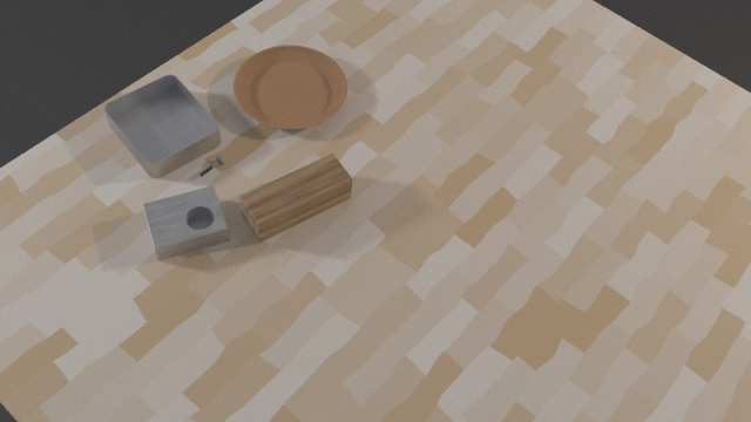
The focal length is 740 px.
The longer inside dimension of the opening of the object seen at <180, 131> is 12.3 centimeters.
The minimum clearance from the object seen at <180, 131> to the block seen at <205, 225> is 5.5 centimeters.
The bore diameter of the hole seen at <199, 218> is 3.4 centimeters.
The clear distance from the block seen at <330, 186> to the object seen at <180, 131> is 11.3 centimeters.
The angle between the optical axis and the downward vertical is 34°.
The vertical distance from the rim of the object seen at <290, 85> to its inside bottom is 1.4 centimeters.
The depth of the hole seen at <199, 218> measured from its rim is 2.3 centimeters.
